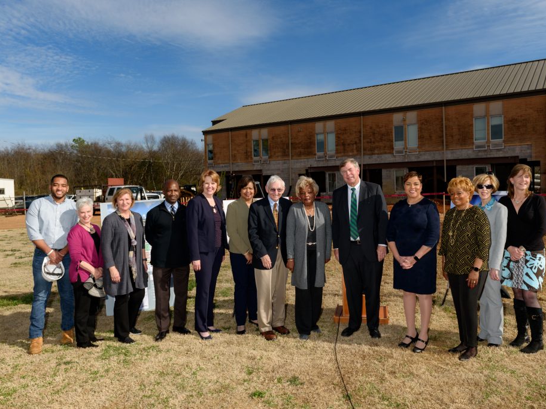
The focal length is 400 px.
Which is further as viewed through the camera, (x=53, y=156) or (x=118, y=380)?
(x=53, y=156)

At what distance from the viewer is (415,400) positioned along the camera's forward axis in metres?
3.54

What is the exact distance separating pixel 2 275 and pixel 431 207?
9.90m

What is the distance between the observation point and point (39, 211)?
4.92 metres

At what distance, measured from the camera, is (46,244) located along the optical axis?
4881 mm

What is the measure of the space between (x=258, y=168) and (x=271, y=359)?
32.5 m

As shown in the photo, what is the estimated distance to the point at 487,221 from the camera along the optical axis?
4200 mm

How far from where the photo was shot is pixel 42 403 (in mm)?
3738

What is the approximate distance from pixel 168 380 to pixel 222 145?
118 ft

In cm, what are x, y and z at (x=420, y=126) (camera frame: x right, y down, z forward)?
(1078, -571, 2899)

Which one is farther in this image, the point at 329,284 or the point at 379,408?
the point at 329,284

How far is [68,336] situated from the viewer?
5.25m

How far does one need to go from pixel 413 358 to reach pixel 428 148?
26.9m

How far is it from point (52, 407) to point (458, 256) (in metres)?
4.25

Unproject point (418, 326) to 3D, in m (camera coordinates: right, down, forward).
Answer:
(2.00, 1.67, 5.46)

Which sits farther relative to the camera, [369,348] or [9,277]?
[9,277]

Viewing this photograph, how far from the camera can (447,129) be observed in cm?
2800

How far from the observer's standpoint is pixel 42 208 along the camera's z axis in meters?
4.94

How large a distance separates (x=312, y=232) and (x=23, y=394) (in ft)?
11.3

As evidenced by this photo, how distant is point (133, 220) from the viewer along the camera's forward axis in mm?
5139

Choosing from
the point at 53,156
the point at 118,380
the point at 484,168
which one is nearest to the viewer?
the point at 118,380

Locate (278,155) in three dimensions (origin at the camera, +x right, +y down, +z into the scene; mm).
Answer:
(468, -4383, 35628)

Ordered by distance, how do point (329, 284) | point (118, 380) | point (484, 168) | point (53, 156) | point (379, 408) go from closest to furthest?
point (379, 408), point (118, 380), point (329, 284), point (484, 168), point (53, 156)
